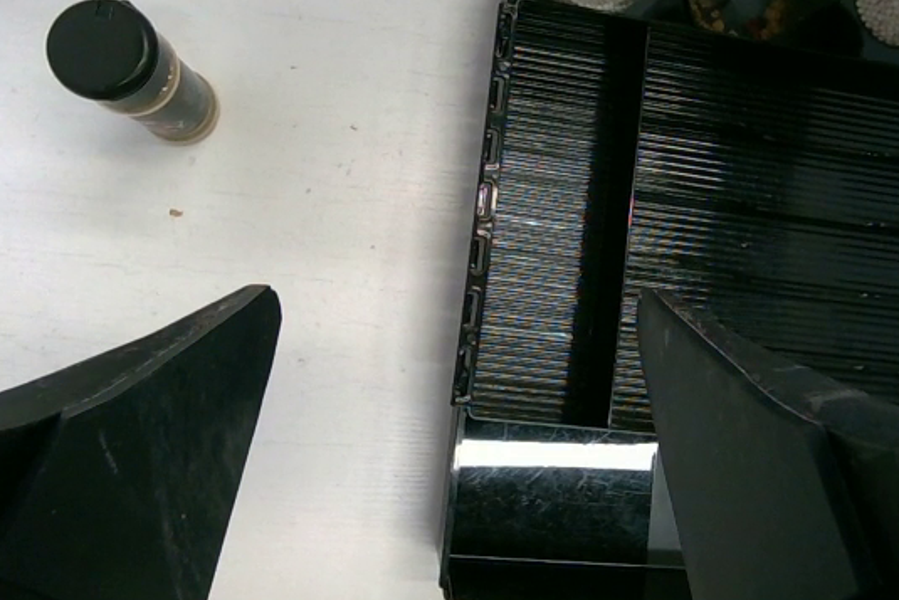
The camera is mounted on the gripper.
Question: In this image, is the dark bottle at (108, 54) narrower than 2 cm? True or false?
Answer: False

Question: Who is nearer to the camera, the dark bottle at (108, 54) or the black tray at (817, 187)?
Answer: The dark bottle

